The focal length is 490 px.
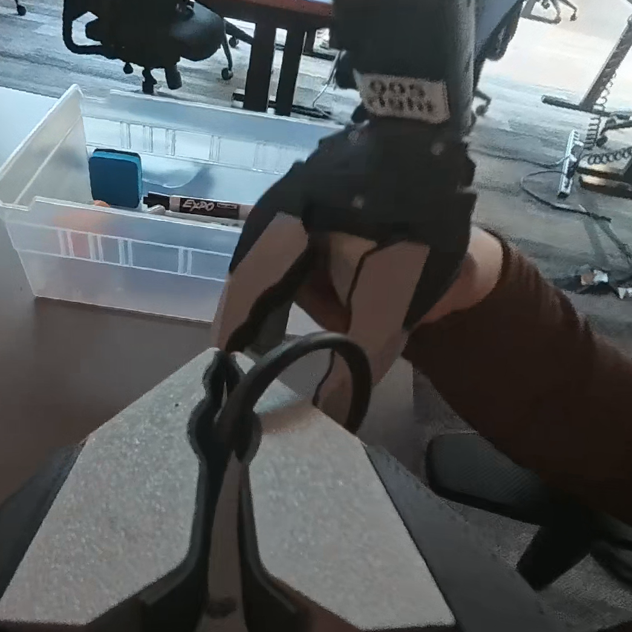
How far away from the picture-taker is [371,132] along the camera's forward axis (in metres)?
0.260

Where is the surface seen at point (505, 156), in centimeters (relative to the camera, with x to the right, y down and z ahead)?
(95.8, -79.6, 307.5)

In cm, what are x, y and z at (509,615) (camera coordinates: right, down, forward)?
(2.6, 4.1, 6.6)

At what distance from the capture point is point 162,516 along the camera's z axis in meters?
0.072

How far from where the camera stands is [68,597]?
0.056 metres

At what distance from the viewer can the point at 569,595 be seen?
114.3 cm

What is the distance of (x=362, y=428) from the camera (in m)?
0.377

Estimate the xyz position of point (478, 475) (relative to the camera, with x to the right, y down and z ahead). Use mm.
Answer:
(139, 150, 452)

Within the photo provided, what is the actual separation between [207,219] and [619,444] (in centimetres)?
41.4

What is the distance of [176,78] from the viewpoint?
2.167 meters

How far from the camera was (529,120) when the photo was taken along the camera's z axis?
3605mm

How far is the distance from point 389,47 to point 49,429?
0.290 metres

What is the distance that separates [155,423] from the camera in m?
0.095

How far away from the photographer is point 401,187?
0.241m
